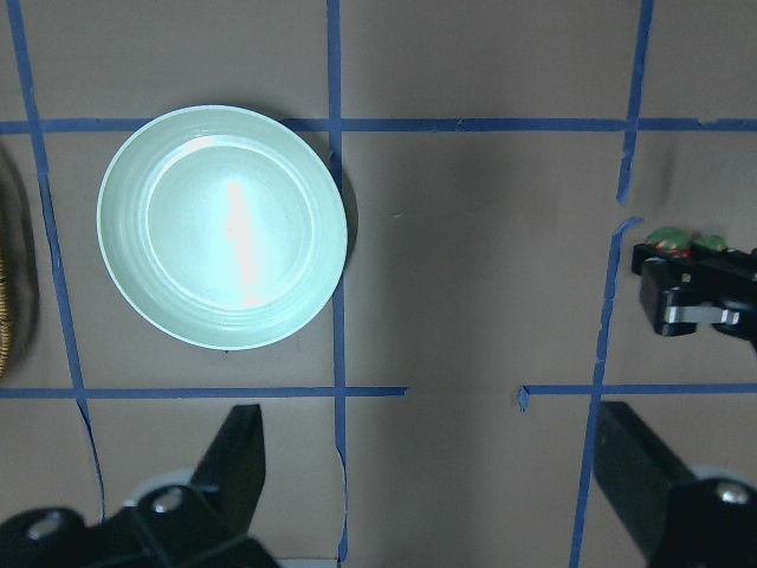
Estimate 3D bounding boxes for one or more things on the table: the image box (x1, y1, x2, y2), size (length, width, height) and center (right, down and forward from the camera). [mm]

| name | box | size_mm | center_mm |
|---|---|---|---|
| light green plate | [97, 106, 347, 350] | [192, 191, 24] | [-124, -43, 456] |

